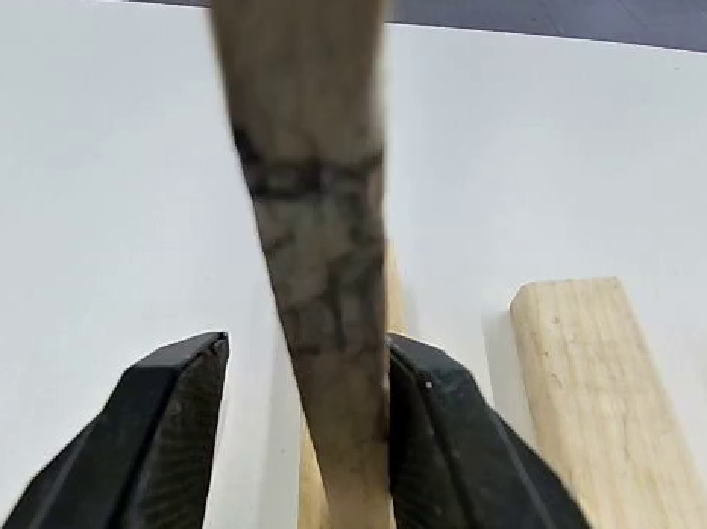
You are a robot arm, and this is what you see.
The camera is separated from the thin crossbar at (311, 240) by 5.2 cm.
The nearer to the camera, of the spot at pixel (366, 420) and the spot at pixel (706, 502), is the spot at pixel (366, 420).
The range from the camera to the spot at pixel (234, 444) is 14.3 cm.
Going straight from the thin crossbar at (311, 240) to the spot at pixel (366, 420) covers 3.2 cm.
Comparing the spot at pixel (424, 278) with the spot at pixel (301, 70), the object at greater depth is the spot at pixel (424, 278).
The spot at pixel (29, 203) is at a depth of 21.9 cm.
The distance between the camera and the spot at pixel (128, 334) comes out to 17.1 cm.
